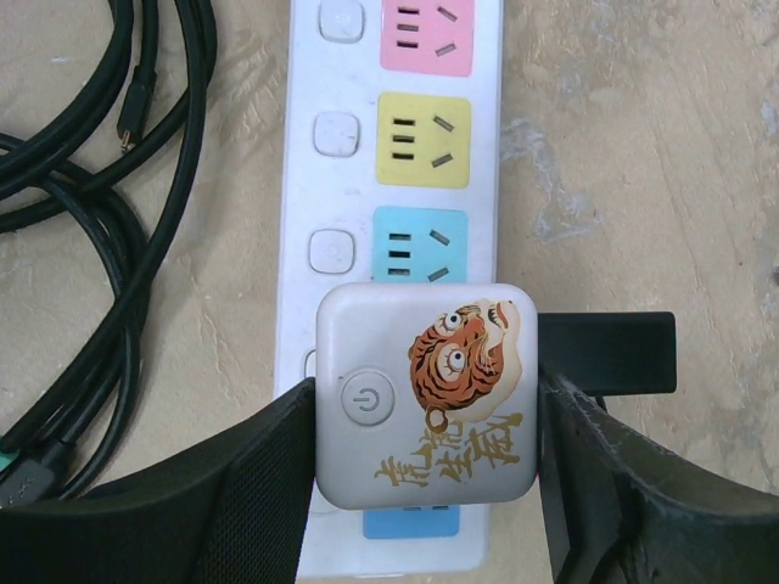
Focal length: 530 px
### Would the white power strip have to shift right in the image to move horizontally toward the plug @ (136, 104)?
No.

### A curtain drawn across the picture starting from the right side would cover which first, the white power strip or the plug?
The white power strip.

